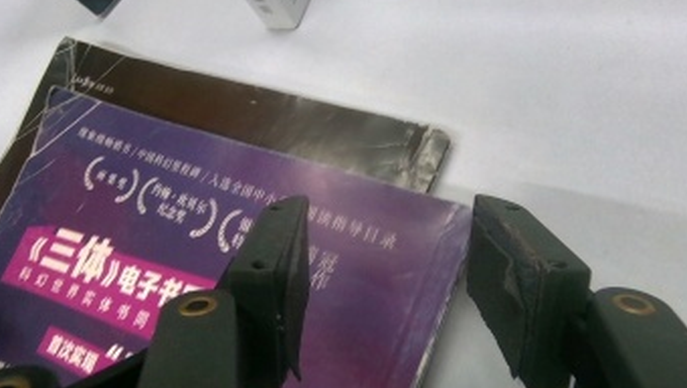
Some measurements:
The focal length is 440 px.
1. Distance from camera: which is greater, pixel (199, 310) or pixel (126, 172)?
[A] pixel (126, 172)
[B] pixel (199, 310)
[A] pixel (126, 172)
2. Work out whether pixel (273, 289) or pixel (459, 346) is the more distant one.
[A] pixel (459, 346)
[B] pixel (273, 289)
[A] pixel (459, 346)
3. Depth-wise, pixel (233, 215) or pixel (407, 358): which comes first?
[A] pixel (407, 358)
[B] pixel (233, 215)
[A] pixel (407, 358)
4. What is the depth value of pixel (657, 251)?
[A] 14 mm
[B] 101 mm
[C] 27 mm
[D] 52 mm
[B] 101 mm
